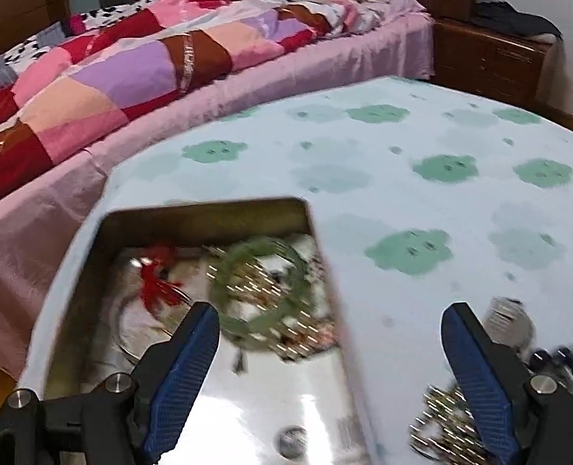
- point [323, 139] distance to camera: 379 millimeters.
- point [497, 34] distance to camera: 1235 millimeters.
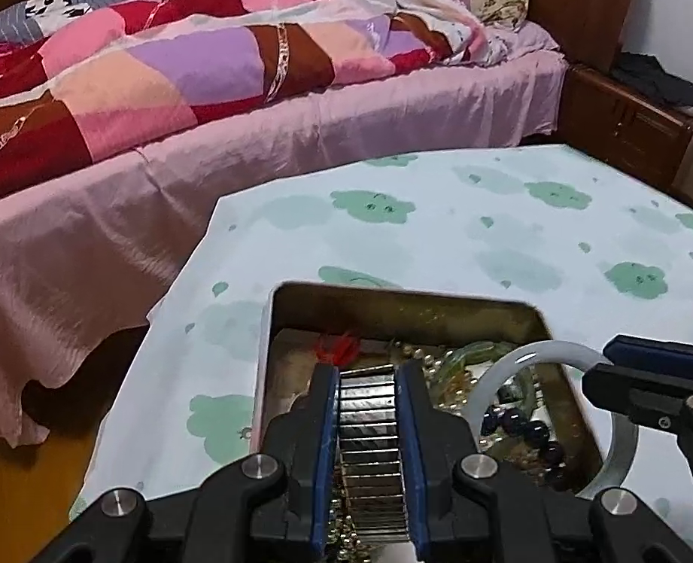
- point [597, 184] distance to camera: 435 millimeters.
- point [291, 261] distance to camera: 313 millimeters.
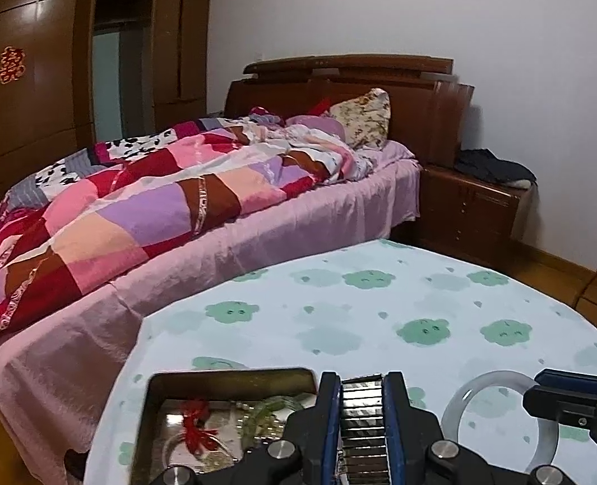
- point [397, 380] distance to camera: 106 millimeters.
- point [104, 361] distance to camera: 717 millimeters.
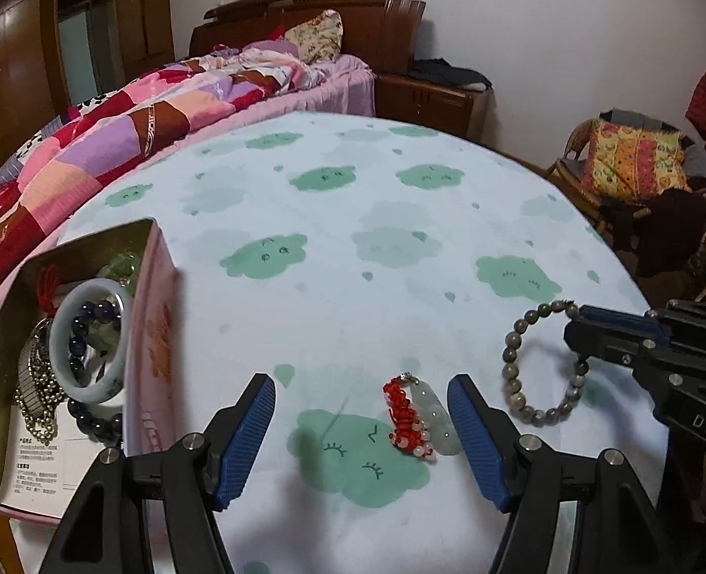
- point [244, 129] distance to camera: 383 millimeters.
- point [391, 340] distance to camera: 175 millimeters.
